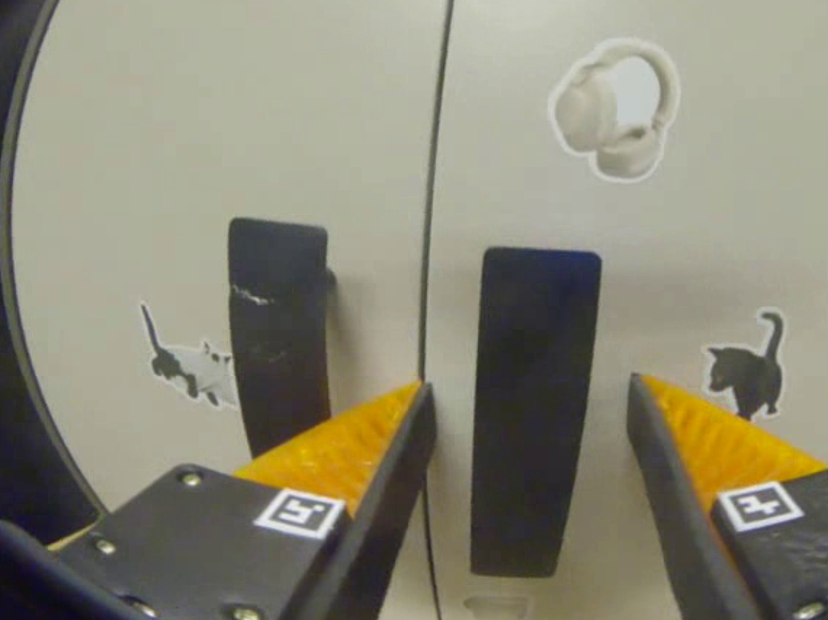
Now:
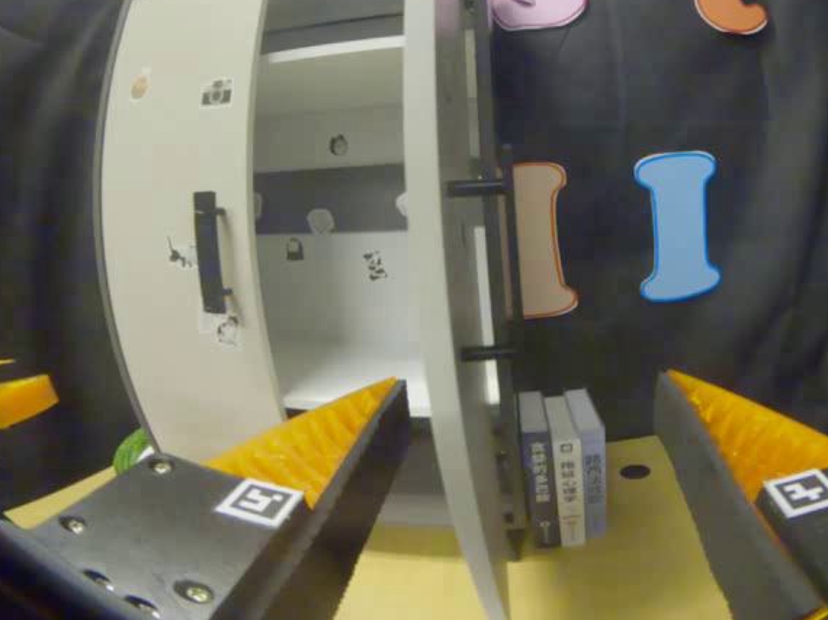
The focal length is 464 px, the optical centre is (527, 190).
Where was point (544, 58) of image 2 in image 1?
hidden
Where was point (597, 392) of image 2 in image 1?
hidden
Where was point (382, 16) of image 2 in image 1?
out of view
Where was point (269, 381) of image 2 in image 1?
hidden
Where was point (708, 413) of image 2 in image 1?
on the gripper
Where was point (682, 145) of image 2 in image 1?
out of view
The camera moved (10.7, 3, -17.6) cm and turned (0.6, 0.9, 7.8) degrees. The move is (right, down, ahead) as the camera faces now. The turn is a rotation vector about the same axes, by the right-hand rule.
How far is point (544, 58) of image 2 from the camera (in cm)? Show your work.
In image 1: hidden, so can't triangulate
Depth ~ 80.2 cm
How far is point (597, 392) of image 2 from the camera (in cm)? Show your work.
In image 1: hidden, so can't triangulate
Depth ~ 82.2 cm
